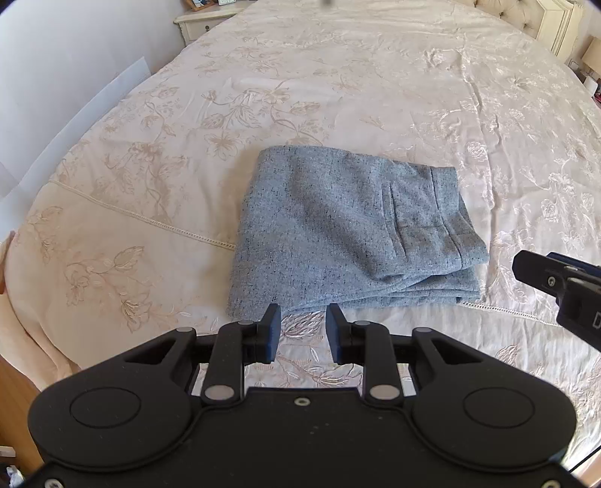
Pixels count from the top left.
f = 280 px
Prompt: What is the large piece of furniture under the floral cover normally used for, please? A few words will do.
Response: Sleeping and resting

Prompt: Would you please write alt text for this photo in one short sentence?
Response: A folded grey-blue garment lies on a bed with a cream floral cover, in front of a black gripper.

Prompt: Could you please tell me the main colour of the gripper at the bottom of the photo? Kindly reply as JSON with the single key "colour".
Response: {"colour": "black"}

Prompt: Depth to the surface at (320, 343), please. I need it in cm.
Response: 28.2 centimetres.

